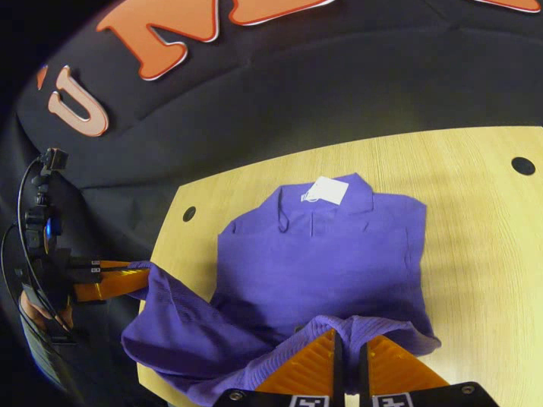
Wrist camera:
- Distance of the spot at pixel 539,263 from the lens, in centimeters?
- About 17.8 cm.
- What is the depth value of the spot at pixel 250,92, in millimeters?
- About 398 mm.
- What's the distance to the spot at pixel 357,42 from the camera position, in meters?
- About 0.265 m.
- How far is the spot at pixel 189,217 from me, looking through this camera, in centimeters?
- About 67.8 cm.
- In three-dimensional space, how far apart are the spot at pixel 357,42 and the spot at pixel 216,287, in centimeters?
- About 54.0 cm.
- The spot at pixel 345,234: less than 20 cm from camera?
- No.
